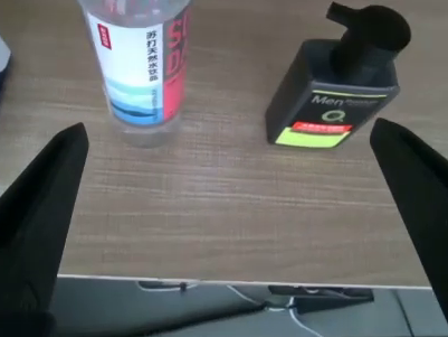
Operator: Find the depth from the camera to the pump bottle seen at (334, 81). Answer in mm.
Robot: I'd estimate 227 millimetres.
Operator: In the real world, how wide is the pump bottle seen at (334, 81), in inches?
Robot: It measures about 3 inches.
